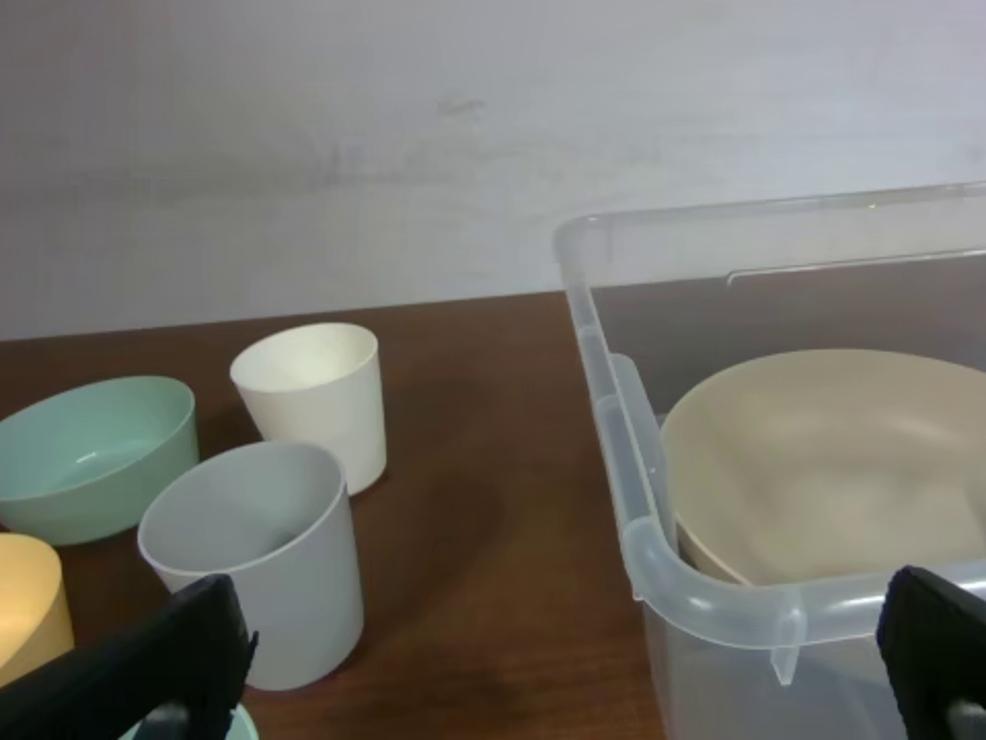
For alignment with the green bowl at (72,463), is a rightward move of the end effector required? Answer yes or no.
no
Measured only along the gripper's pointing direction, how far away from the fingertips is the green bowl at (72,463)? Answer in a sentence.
The forward offset of the green bowl at (72,463) from the gripper's fingertips along the approach axis is 27.4 centimetres.
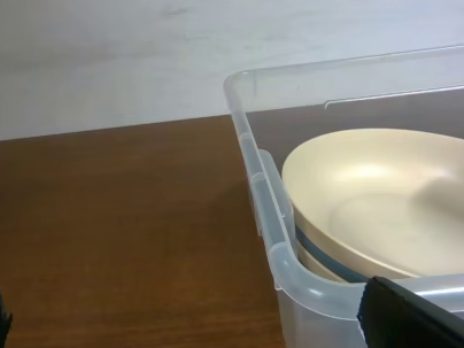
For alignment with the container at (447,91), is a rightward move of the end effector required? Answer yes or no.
yes
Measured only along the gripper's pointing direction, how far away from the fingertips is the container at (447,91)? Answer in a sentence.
The forward offset of the container at (447,91) from the gripper's fingertips along the approach axis is 29.0 centimetres.
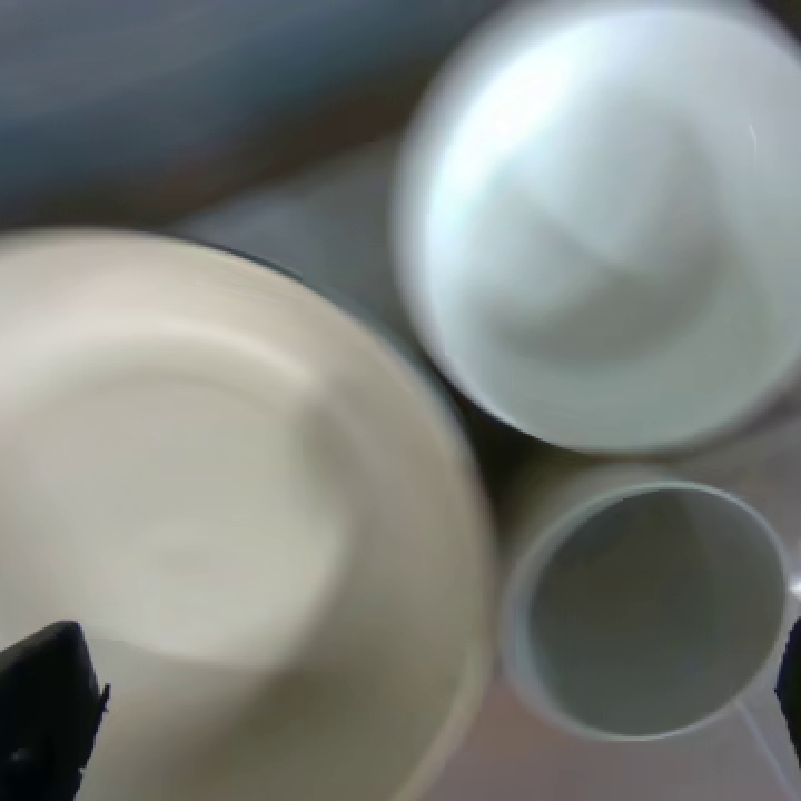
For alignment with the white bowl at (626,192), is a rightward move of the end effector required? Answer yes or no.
yes
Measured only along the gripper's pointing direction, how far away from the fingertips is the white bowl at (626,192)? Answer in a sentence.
The forward offset of the white bowl at (626,192) from the gripper's fingertips along the approach axis is 17.5 centimetres.
